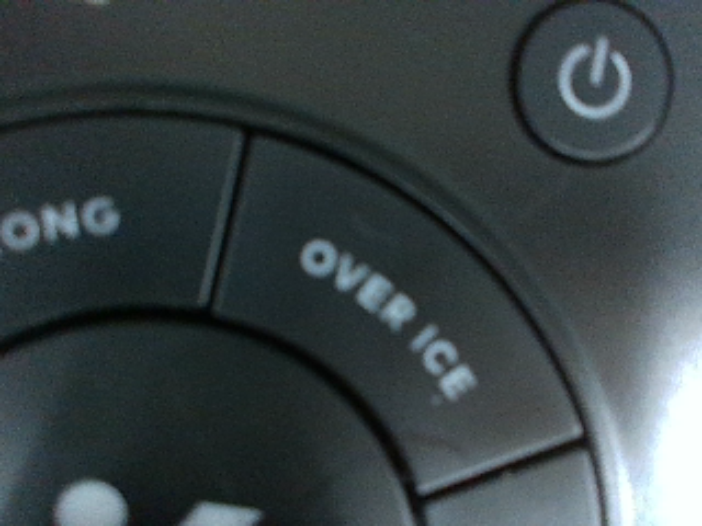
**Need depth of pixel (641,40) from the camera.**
50 mm

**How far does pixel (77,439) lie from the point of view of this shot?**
45 mm

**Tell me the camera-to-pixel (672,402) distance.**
51 mm

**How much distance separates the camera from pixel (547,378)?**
49 mm

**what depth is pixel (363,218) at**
47 mm

